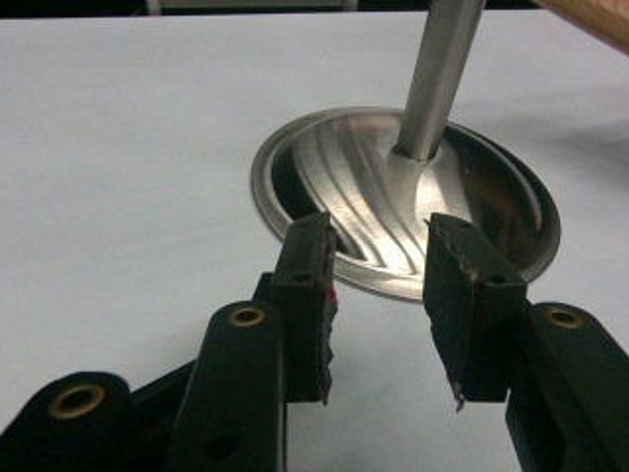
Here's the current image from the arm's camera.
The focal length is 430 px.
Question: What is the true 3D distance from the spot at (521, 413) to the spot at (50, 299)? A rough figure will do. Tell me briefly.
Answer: It comes to 0.14 meters.

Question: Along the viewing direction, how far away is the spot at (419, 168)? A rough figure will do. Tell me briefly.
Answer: 0.19 meters or so.

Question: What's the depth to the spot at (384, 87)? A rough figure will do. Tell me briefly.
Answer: It's roughly 0.29 meters from the lens.

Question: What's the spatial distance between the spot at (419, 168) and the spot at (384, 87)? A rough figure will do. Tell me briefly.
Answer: Estimated: 0.12 meters.

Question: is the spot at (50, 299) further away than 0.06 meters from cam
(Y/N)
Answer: Y.

